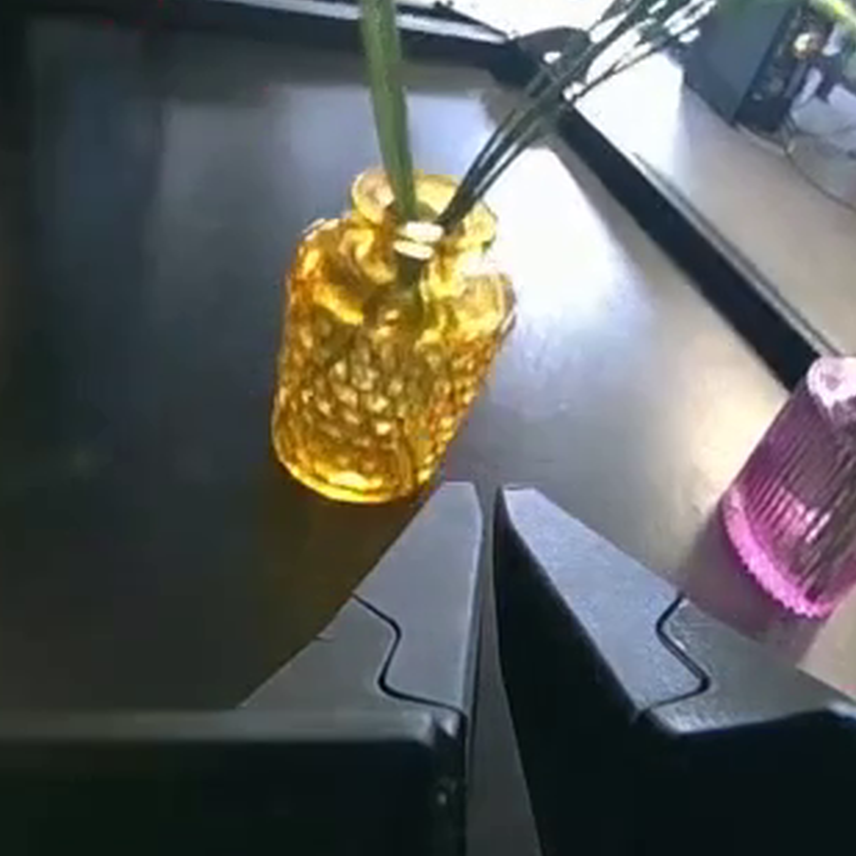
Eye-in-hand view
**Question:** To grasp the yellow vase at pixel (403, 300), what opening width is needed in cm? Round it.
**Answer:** Somewhere near 7 cm.

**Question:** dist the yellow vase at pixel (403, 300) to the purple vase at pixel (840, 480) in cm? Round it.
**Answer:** Around 16 cm, point to point.

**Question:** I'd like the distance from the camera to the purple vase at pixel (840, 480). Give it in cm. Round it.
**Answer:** 30 cm from the camera.

